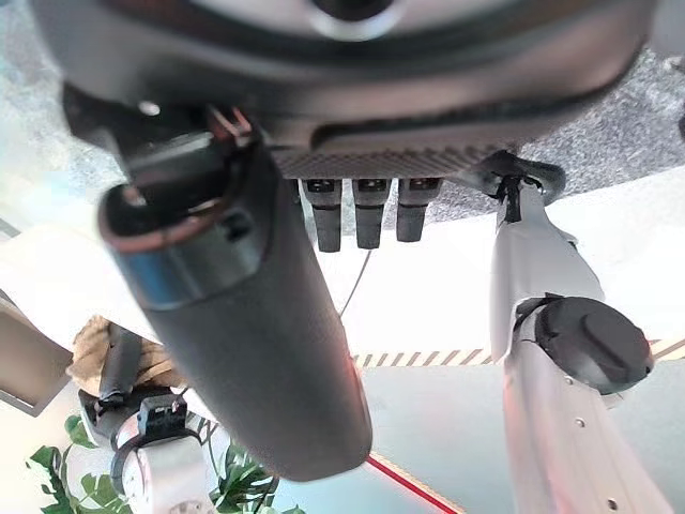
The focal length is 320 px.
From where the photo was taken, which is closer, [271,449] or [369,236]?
[271,449]

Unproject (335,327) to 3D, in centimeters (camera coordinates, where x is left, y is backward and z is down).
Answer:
(0.2, -8.7, 1.6)

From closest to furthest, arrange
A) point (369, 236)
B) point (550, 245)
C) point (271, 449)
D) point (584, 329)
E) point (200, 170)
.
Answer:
point (200, 170), point (271, 449), point (369, 236), point (584, 329), point (550, 245)

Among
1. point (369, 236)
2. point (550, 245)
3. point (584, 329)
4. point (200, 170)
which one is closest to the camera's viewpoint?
point (200, 170)

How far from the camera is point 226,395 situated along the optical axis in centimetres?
6.6

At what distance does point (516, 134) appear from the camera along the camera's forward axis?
0.200 feet

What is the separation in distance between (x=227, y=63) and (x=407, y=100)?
1.14 inches

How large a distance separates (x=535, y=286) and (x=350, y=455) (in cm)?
32.3

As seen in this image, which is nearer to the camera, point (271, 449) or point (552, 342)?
point (271, 449)

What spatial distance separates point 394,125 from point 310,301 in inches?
1.61

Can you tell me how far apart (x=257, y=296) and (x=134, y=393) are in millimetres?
381

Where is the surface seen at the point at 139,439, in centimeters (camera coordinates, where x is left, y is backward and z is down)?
(19.0, -30.5, 16.2)

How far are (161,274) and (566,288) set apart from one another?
394 millimetres

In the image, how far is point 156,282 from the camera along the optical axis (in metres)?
0.052

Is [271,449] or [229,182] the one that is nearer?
[229,182]

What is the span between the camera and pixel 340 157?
0.076m

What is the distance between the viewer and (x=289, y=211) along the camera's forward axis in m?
0.064

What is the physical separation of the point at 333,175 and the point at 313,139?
1.8cm

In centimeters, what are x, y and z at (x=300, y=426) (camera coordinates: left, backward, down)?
(1.0, -7.7, 3.8)

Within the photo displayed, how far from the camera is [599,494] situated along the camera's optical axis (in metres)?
0.196

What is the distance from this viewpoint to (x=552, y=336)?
28.1cm

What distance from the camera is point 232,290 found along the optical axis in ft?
0.187

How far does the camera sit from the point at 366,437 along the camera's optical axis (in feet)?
0.335
